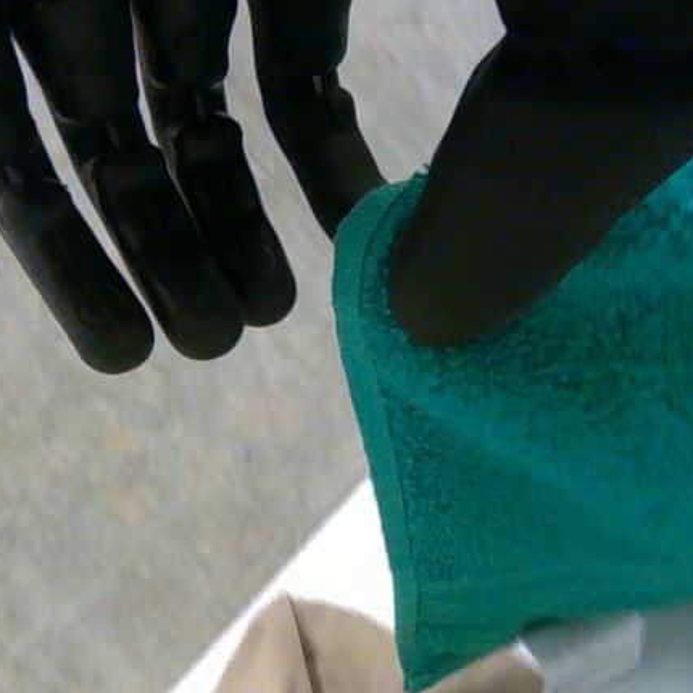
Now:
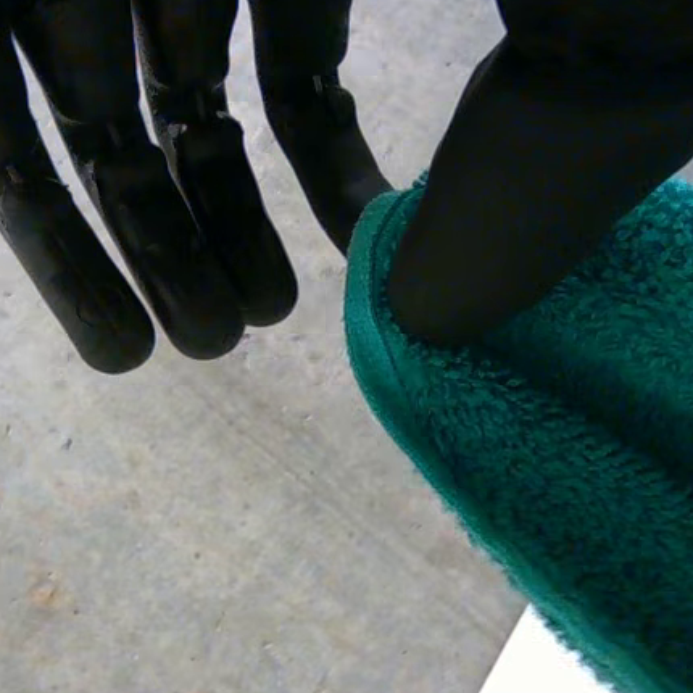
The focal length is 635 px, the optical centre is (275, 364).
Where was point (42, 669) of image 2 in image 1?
out of view
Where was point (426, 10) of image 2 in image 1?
out of view
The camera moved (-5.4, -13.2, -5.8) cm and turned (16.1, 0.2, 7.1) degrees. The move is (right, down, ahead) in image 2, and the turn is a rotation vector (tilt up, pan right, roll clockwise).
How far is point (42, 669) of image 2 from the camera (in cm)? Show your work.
In image 1: out of view, so can't triangulate
Depth by eye ≈ 58.1 cm
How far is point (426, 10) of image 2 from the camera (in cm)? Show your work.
In image 1: out of view, so can't triangulate
Depth by eye ≈ 80.3 cm
